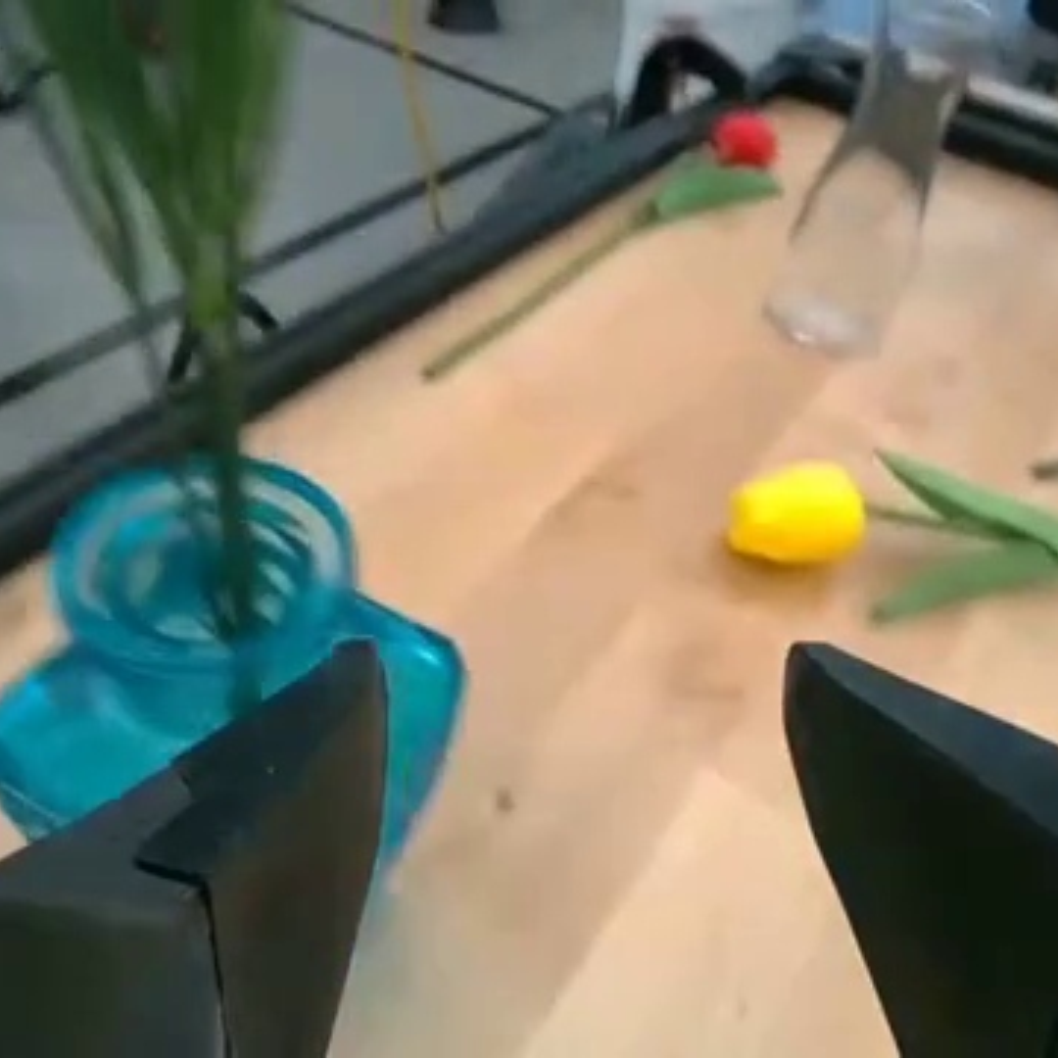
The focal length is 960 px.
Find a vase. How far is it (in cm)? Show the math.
Position in the image: (853, 254)
Opposite edges: (832, 152), (928, 187)
Apparent size = √((928 - 832)² + (187 - 152)²) = 102 px
Actual size ≈ 4.3 cm
Depth = focal length · actual size / apparent size = 960 · 4.3 / 102 = 40.5 cm
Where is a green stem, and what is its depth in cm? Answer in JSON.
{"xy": [630, 230], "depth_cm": 50.6}
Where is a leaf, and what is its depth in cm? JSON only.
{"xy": [956, 498], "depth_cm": 35.8}
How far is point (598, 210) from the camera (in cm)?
51.6
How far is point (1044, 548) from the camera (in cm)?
35.4
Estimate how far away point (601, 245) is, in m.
0.493
